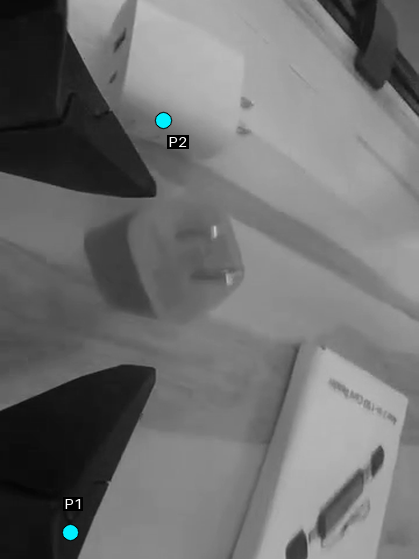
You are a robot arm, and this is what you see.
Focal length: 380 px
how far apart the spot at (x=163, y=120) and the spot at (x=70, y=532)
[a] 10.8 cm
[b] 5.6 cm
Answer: [a]
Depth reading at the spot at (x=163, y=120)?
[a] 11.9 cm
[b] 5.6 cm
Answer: [a]
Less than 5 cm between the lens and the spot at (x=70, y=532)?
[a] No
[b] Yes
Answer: [a]
